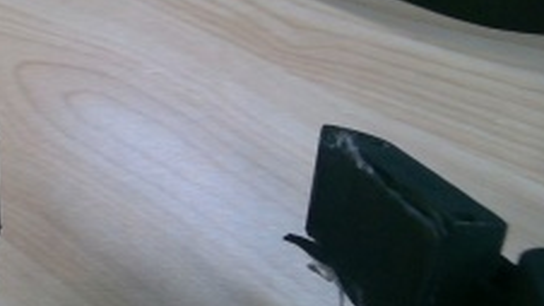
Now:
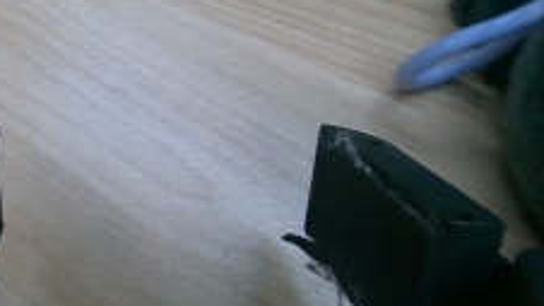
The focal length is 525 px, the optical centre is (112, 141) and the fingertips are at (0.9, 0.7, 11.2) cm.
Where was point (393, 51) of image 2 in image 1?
out of view
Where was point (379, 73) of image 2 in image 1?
out of view
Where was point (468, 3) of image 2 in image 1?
out of view
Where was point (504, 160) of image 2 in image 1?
out of view
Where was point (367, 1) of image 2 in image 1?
[539, 97]
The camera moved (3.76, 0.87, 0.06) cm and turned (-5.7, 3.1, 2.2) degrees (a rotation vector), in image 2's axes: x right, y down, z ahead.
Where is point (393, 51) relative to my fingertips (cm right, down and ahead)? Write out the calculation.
In image 1: out of view, so can't triangulate
Estimated depth ≈ 14.0 cm
Right of the camera = (x - centre x) * depth / focal length = (393 - 112) * 14.0 / 525 = 7.5 cm
Down from the camera = (y - centre y) * depth / focal length = (51 - 141) * 14.0 / 525 = -2.4 cm
From the fingertips = (right, down, depth) - fingertips = (7.5, -2.4, 14.0) - (0.9, 0.7, 11.2) = (6.6, -3.1, 2.8) cm
Would closing now pinch that exact spot? no
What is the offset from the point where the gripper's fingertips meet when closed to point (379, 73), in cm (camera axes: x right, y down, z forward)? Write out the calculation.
In image 1: out of view, so can't triangulate
Estimated depth ≈ 13.7 cm
Right of the camera = (x - centre x) * depth / focal length = (379 - 112) * 13.7 / 525 = 7.0 cm
Down from the camera = (y - centre y) * depth / focal length = (73 - 141) * 13.7 / 525 = -1.8 cm
From the fingertips = (right, down, depth) - fingertips = (7.0, -1.8, 13.7) - (0.9, 0.7, 11.2) = (6.1, -2.5, 2.5) cm
Would closing now pinch that exact spot? no
